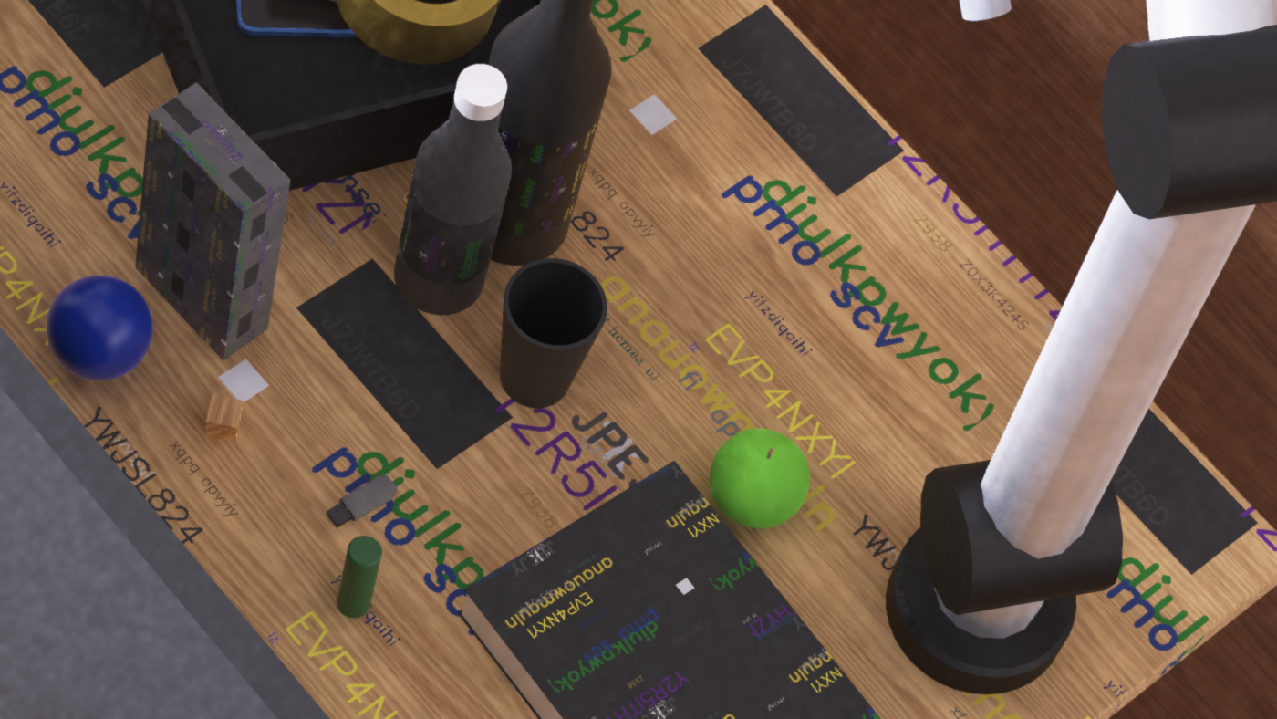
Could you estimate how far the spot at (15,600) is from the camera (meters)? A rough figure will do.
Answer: 2.1
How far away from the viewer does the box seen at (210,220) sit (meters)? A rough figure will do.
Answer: 2.3
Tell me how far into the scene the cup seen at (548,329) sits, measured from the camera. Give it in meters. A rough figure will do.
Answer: 2.5
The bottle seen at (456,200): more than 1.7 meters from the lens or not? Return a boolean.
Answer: true
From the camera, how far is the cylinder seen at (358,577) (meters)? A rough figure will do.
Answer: 2.3
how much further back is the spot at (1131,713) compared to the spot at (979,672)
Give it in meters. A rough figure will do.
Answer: 1.0
